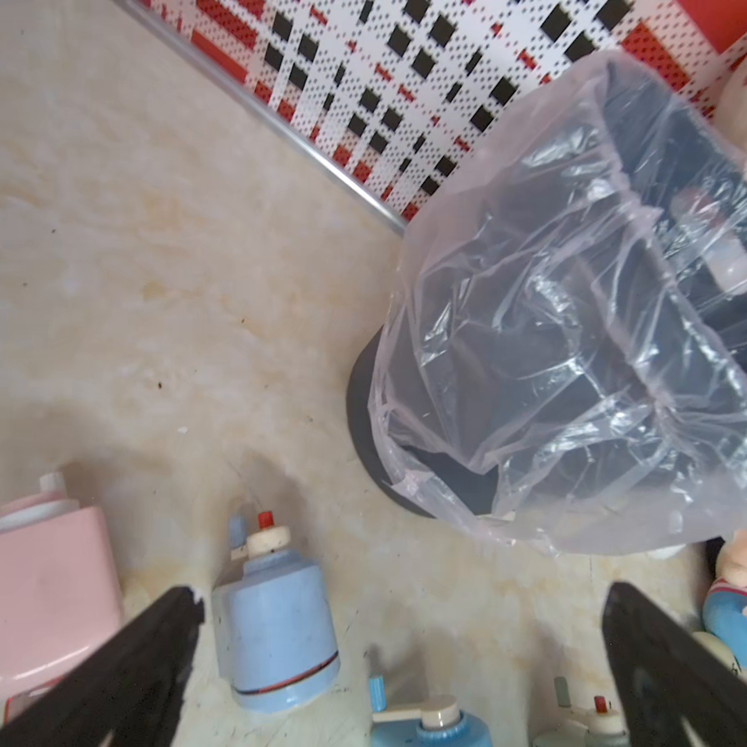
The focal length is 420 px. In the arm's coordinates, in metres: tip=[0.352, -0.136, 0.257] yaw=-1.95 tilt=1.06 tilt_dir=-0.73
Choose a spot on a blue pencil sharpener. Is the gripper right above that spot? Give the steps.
Blue pencil sharpener: pixel (273, 620)
Where the gripper would land: (222, 608)
Error right in the picture ≈ 0.023 m
Error up in the picture ≈ -0.005 m
Picture right, in the arm's axes = (cos(yaw), sin(yaw)) = (cos(-1.95), sin(-1.95)) = (-0.370, -0.929)
Picture up, in the arm's axes = (-sin(yaw), cos(yaw)) = (0.929, -0.370)
Move = error right × picture right + error up × picture up = 0.023 × (-0.370, -0.929) + (-0.005) × (0.929, -0.370) = (-0.013, -0.020) m
Goal = tip + move = (0.352, -0.136) + (-0.013, -0.020) = (0.339, -0.156) m
Length of the move = √((-0.013)² + (-0.020)²) = 0.024 m
Lined up (within 0.02 m)? 0.024 ≥ 0.02, so no
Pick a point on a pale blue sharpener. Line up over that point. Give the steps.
Pale blue sharpener: pixel (431, 722)
Where the gripper would land: (222, 608)
Error right in the picture ≈ 0.140 m
Error up in the picture ≈ -0.059 m
Picture right, in the arm's axes = (cos(yaw), sin(yaw)) = (cos(-1.95), sin(-1.95)) = (-0.370, -0.929)
Picture up, in the arm's axes = (-sin(yaw), cos(yaw)) = (0.929, -0.370)
Move = error right × picture right + error up × picture up = 0.140 × (-0.370, -0.929) + (-0.059) × (0.929, -0.370) = (-0.107, -0.108) m
Goal = tip + move = (0.352, -0.136) + (-0.107, -0.108) = (0.245, -0.244) m
Length of the move = √((-0.107)² + (-0.108)²) = 0.152 m
Already lined up (within 0.02 m)? 0.152 ≥ 0.02, so no
